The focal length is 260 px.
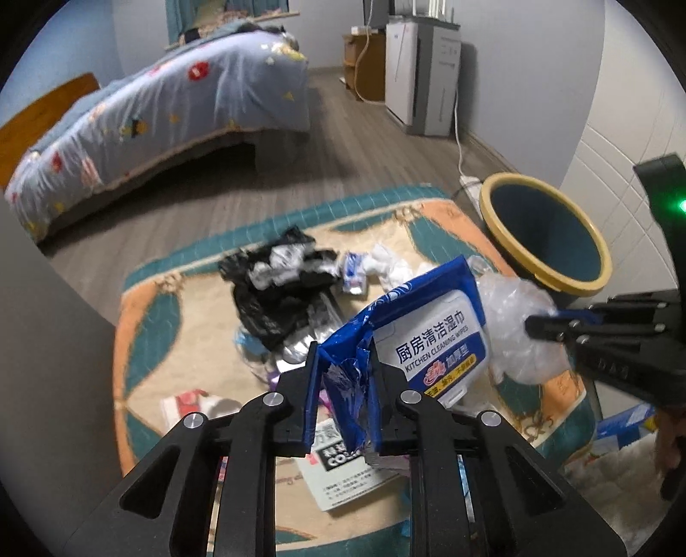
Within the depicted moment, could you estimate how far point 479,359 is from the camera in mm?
157

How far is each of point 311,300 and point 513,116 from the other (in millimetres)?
1019

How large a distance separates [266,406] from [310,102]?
190.7cm

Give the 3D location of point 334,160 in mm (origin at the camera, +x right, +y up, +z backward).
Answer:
(-37, 460, -923)

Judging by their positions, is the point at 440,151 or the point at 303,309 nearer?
the point at 303,309

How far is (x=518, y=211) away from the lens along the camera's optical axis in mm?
417

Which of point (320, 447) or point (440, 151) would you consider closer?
point (320, 447)

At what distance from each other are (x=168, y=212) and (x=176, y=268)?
693mm

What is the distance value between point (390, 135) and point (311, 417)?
4.130 feet

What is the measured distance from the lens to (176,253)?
12.45 inches

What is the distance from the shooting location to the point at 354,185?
0.813 m

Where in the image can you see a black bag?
(279, 291)

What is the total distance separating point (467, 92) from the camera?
0.886 metres

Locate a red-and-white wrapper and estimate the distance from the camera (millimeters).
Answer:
[197,403], 193 millimeters

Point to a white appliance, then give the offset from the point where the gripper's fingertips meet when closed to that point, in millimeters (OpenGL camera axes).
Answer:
[425,73], offset (348, 933, -697)

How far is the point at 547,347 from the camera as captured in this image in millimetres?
145

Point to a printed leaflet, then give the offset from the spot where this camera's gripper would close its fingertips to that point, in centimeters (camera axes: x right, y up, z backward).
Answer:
(343,471), offset (0.0, -10.9, -3.3)

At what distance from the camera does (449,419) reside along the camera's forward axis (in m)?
0.066

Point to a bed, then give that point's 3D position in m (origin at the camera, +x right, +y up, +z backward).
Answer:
(172, 107), at (-0.577, 0.589, -0.597)

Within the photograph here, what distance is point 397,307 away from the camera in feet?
0.459

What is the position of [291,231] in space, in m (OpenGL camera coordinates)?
(-0.061, 0.061, -0.304)

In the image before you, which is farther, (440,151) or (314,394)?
(440,151)
